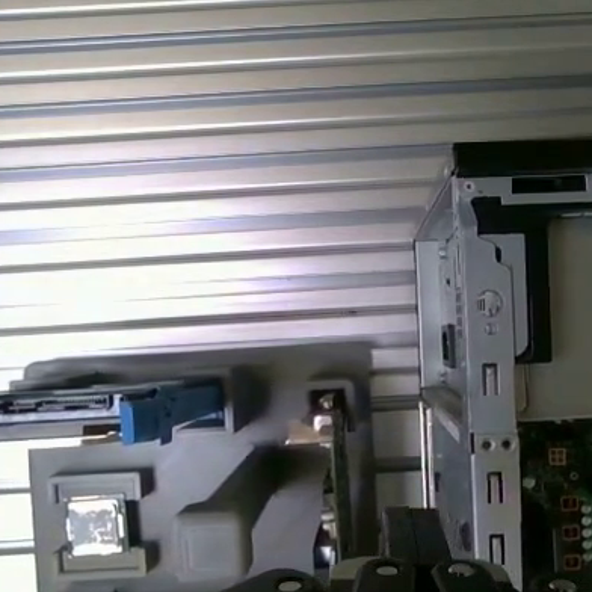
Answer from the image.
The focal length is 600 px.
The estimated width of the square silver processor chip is 4 centimetres.
